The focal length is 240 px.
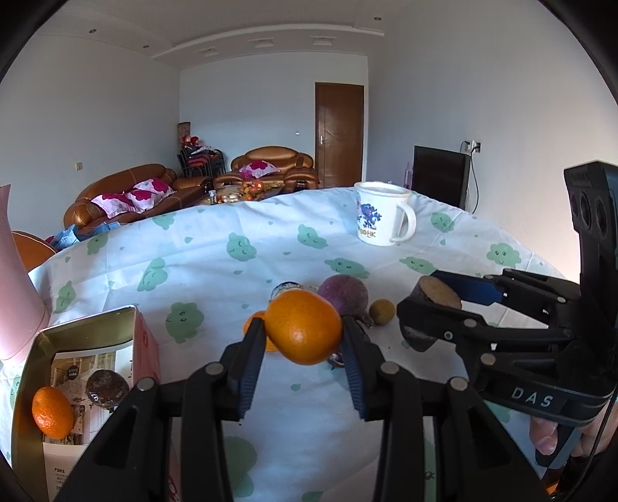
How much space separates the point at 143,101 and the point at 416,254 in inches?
162.58

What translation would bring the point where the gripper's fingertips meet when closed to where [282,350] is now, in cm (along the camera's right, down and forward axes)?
(-0.9, 0.5, -2.7)

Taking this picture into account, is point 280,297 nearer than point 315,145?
Yes

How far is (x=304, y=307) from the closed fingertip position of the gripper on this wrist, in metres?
0.028

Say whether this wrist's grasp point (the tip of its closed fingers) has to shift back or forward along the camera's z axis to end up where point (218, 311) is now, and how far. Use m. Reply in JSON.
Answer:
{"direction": "forward", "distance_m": 0.113}

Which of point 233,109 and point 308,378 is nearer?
point 308,378

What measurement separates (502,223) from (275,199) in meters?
1.322

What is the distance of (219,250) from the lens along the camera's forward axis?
359 mm

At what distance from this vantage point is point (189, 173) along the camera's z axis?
11.369ft

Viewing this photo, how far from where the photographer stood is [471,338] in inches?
3.41

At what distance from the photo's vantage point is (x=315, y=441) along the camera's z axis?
0.412ft

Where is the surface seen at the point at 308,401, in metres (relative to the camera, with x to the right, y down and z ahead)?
(0.005, 0.102, 0.154)

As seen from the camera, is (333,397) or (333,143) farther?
(333,143)

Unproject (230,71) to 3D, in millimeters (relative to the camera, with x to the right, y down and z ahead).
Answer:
(-1299, -3497, 3065)

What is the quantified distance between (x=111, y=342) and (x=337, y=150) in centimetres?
432.7

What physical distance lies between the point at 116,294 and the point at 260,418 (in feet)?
0.888

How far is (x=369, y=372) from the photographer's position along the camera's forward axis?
3.01 inches

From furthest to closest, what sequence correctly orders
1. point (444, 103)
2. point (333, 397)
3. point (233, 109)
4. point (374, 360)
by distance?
1. point (233, 109)
2. point (444, 103)
3. point (333, 397)
4. point (374, 360)

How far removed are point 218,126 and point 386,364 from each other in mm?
4590

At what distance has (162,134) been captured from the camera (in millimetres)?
3048

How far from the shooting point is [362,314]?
0.204m

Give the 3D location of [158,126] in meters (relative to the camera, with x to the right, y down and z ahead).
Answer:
(-2.385, -2.278, 2.870)

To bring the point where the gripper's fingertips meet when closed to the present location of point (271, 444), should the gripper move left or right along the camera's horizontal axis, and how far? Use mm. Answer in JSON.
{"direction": "left", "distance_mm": 21}

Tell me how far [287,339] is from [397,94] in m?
3.325

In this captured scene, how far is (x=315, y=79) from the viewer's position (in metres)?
3.211

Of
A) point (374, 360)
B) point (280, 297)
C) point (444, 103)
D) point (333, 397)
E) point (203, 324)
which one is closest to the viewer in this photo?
point (374, 360)

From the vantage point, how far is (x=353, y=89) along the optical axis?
329.2cm
